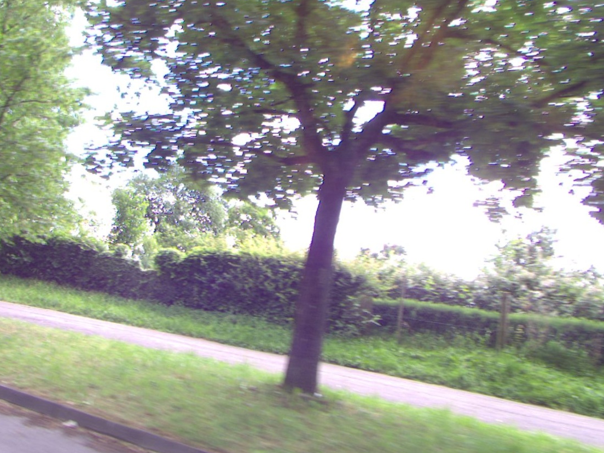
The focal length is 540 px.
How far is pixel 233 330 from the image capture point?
47.4ft

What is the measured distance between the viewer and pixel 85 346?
333 inches

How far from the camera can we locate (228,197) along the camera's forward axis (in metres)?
7.79

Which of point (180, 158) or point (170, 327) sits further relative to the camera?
point (170, 327)

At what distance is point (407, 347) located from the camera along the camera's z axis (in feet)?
44.0

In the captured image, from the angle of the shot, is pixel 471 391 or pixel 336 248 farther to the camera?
pixel 471 391

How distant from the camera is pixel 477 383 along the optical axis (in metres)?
11.6

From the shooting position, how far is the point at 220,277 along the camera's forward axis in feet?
52.9

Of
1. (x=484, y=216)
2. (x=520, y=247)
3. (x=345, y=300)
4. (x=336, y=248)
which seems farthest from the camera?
(x=520, y=247)

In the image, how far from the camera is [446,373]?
39.6 feet

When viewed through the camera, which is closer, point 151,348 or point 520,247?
point 151,348

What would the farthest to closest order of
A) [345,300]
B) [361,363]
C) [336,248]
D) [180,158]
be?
[345,300] → [361,363] → [180,158] → [336,248]

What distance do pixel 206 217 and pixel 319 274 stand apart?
32886 millimetres

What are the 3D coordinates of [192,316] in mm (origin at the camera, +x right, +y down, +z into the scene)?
(-3265, 2558, 15640)

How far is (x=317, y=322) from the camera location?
6405mm

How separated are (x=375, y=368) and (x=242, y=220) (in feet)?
54.6

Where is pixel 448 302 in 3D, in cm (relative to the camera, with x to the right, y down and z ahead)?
(395, 202, 1529)

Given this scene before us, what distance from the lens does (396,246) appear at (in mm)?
19584

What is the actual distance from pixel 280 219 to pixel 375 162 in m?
2.06

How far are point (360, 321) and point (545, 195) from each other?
6015 mm

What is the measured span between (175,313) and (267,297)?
2.95m

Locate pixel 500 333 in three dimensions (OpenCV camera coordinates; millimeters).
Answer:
(4479, 2373, 12857)

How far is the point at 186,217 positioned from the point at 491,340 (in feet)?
88.6
